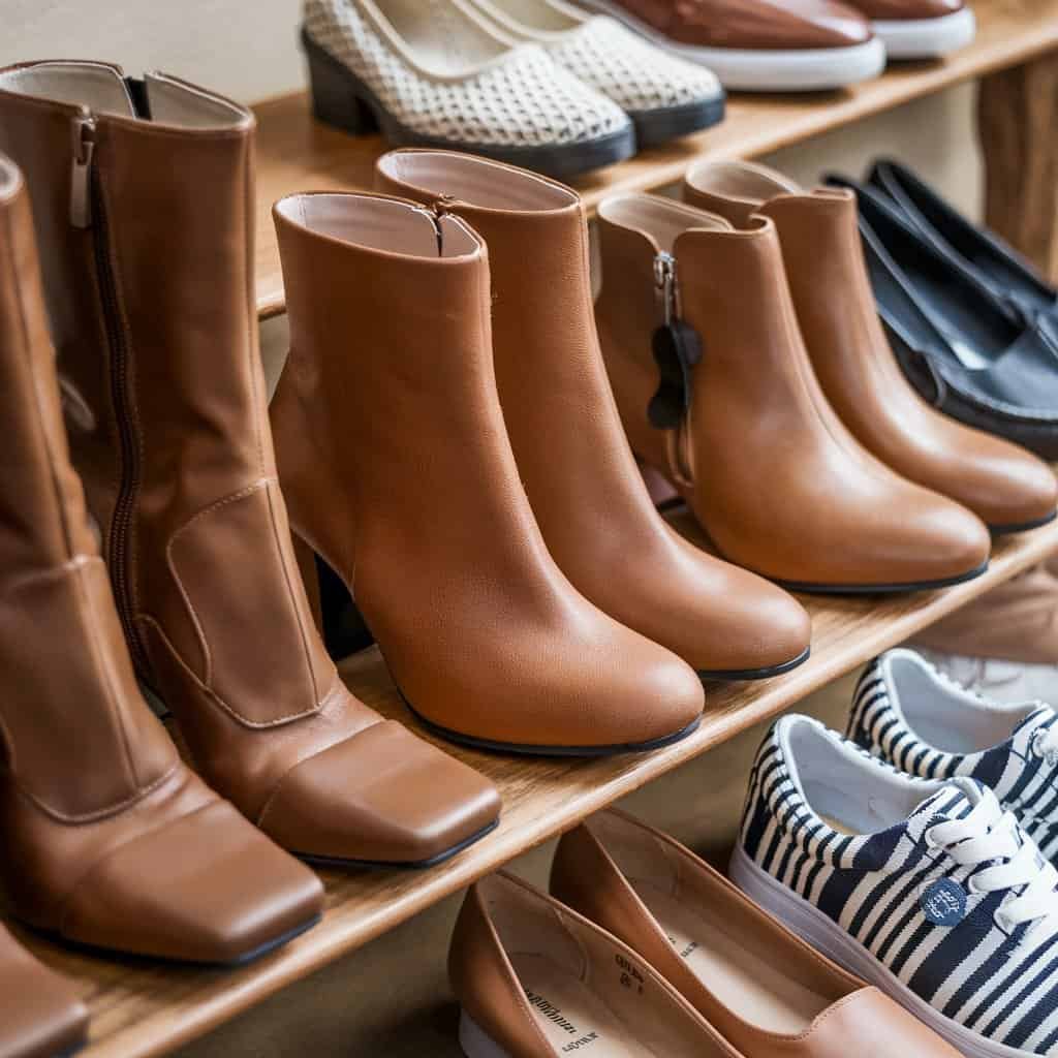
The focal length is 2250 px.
What's the z-distance of the black rubber sole at (375, 117) from the camera in meters? A rough figure will do.
Answer: 1.06 m
In terms of distance from the camera, does the heeled ankle boot at (441, 494) exceed the surface at (836, 309)?
Answer: No
Find which of the surface at (833, 97) and the boot zipper at (117, 344) lies farther from the camera.
Answer: The surface at (833, 97)
The silver zipper pull at (82, 172) — depth in meters? A rough figure will do.
Answer: 0.77 m
Is the gap between the camera and the surface at (285, 746) smaller than 0.41 m?
Answer: No
How far is the surface at (1001, 183) from where the picture was taken in meters? A rough figure will do.
Answer: 1.45 m
how far is it the heeled ankle boot at (441, 494) to the silver zipper pull at (82, 172)
[meters] A rough figure will do.
Answer: 0.18 m
